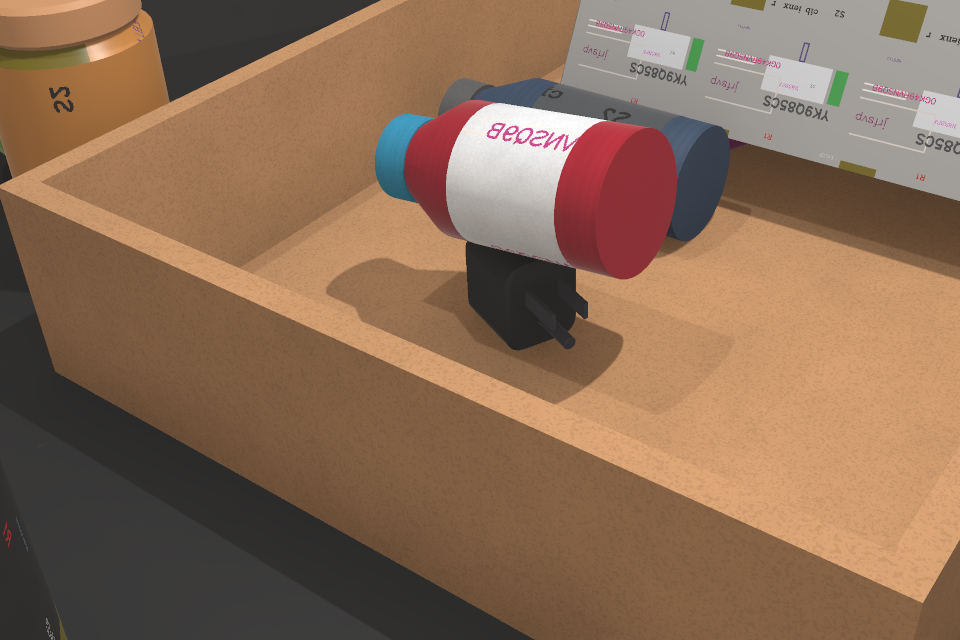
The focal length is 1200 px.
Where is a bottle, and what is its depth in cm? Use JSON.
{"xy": [536, 183], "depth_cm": 36.3}
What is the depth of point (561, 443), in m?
0.273
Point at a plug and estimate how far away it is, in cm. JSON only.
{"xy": [523, 296], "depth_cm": 40.6}
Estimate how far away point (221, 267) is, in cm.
33.8
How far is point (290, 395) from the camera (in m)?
0.336
